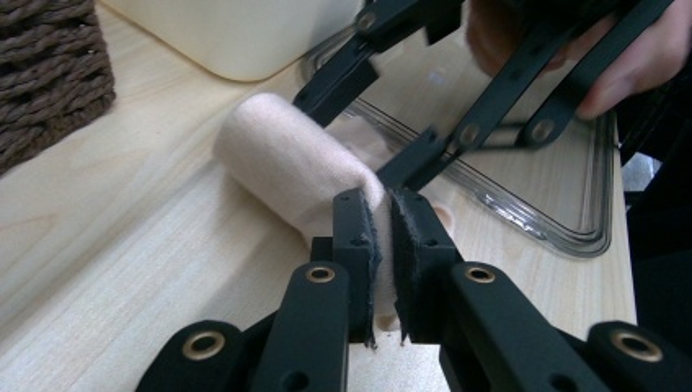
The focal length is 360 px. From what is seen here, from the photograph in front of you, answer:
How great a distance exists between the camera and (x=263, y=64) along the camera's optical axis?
18.6cm

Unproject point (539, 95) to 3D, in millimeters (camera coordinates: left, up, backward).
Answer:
(-149, 78, -272)

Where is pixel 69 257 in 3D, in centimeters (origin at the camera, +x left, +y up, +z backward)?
(9.4, -2.1, -11.9)

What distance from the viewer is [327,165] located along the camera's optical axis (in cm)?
9.7

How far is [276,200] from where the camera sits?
109mm

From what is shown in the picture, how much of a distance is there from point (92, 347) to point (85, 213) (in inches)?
1.91

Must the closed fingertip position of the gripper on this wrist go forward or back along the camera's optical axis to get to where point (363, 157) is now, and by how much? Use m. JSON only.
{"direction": "forward", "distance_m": 0.070}

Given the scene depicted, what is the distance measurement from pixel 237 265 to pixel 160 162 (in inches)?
2.25

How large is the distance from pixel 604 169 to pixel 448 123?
0.116 metres

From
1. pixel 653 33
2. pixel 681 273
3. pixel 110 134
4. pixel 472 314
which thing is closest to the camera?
pixel 472 314

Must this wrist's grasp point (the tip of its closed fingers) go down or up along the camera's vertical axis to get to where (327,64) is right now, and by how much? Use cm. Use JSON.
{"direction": "up", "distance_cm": 5.8}

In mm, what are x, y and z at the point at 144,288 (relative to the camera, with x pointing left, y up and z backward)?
(69, -31, -120)

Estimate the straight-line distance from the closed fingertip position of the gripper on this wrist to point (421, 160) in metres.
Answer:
0.024

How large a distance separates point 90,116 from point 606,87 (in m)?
0.190

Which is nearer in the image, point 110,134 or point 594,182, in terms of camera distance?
point 110,134

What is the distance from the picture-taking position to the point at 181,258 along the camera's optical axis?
129 millimetres

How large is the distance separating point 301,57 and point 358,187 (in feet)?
0.482

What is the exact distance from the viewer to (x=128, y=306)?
0.380 feet

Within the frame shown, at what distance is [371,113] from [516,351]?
16.9 centimetres

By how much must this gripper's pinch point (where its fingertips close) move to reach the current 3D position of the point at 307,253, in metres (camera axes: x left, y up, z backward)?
(0.025, -0.016, -0.031)

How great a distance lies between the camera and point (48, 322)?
107 mm

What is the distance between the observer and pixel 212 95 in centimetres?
18.0

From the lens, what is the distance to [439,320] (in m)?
0.076

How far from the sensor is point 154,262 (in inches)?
4.95

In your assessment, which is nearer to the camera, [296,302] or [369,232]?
[296,302]

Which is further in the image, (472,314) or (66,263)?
(66,263)

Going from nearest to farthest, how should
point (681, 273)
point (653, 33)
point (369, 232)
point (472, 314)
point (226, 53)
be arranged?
point (472, 314)
point (369, 232)
point (653, 33)
point (226, 53)
point (681, 273)
